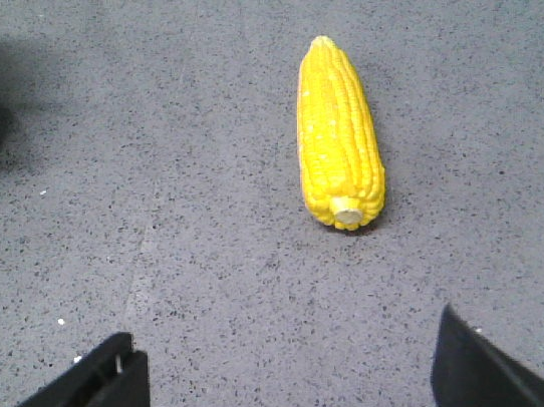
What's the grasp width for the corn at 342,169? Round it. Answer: 5 centimeters.
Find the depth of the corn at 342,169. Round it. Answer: 28 centimeters.
